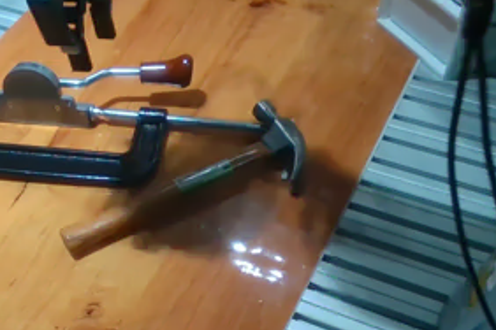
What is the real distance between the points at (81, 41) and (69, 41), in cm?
2.8
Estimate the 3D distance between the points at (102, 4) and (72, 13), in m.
0.067
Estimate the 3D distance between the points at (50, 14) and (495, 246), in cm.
45.6
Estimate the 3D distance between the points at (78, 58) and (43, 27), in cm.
5.4
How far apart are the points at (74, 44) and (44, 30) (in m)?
0.037
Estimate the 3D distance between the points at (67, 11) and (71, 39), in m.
0.030
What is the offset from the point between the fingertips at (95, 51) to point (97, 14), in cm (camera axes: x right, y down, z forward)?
0.2, -3.9, 0.2
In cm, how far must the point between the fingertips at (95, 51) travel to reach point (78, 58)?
4.5
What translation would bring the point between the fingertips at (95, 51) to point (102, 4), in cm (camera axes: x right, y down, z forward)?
0.8, -4.7, -0.8
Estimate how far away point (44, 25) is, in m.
0.760
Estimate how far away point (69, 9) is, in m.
0.777
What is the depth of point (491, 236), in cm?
73.9
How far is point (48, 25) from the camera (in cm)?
75.9
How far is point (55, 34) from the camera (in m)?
0.773
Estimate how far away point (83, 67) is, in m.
0.811
